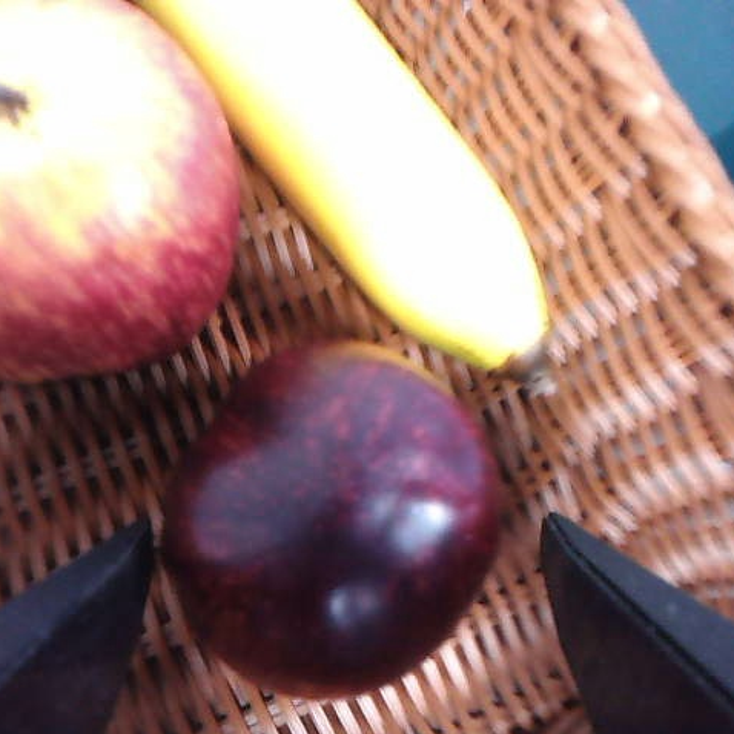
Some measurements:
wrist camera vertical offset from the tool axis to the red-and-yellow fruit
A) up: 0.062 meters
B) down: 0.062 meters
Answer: A) up: 0.062 meters
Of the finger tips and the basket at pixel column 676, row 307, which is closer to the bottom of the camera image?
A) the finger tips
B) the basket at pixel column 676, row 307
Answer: A) the finger tips
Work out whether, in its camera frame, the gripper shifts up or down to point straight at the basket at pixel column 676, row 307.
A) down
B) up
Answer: B) up
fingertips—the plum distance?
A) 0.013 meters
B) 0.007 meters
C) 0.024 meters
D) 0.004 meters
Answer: C) 0.024 meters
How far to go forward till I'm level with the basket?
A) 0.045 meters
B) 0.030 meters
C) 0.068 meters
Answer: B) 0.030 meters
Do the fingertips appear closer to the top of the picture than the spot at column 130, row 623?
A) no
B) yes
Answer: B) yes
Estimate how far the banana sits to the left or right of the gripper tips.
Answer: right: 0.003 meters
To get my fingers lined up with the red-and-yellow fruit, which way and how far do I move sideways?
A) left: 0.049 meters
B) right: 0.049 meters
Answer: A) left: 0.049 meters
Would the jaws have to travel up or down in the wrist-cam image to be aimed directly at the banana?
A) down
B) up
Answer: B) up
